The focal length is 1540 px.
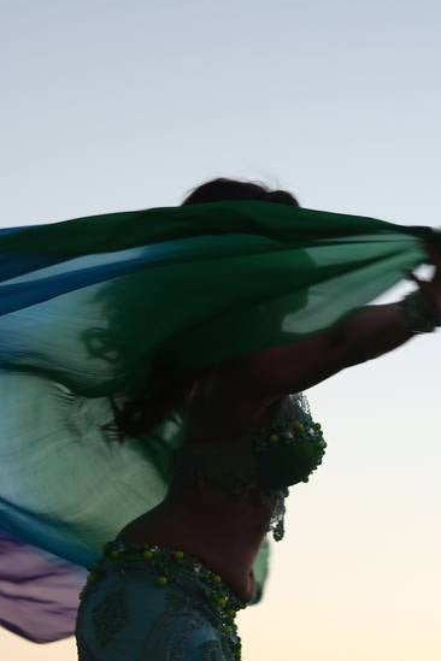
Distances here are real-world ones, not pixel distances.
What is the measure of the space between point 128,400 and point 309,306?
1.99ft

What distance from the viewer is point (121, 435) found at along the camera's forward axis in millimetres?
3797

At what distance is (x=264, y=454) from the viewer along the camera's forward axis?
3378mm

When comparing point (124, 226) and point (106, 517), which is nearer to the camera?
point (124, 226)

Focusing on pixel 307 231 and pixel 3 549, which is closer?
pixel 307 231

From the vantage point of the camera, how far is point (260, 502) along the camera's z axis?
11.1 ft

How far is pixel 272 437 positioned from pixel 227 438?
0.34ft

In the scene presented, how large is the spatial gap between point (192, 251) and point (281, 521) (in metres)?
0.67

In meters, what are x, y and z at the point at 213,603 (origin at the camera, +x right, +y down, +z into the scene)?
(-0.01, 0.57, 3.17)

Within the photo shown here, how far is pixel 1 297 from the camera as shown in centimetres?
346

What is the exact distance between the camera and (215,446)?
3365mm

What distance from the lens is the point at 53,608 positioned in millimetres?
4395

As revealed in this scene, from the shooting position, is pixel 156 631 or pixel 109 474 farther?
pixel 109 474

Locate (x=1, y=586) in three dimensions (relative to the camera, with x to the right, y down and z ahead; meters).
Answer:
(-0.62, 0.73, 4.34)

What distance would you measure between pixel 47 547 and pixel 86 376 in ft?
2.35

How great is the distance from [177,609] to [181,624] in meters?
0.04

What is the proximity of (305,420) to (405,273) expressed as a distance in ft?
1.45

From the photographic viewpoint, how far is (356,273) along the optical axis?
10.9 feet

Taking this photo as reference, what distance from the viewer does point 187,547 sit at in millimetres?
3234

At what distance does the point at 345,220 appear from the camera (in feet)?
11.1

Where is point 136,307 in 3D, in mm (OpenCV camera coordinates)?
(-184, -50, 3382)
